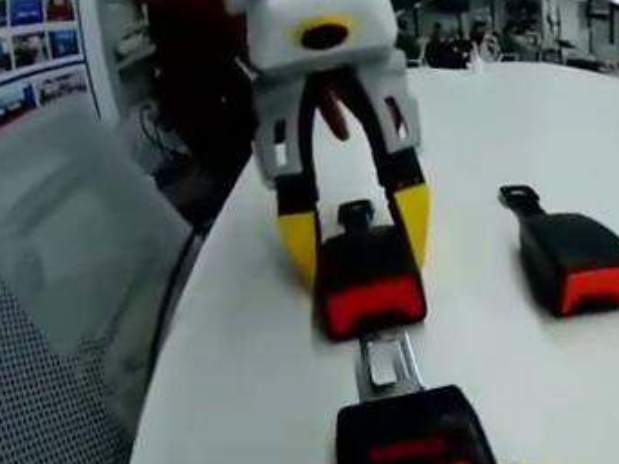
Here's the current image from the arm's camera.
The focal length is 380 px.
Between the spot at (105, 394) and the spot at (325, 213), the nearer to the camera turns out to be the spot at (105, 394).
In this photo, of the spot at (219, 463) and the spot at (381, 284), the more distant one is the spot at (381, 284).
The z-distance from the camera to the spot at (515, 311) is 16.5 cm.
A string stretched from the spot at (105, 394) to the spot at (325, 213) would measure 21.6 cm.
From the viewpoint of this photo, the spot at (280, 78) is 21.4 cm away.
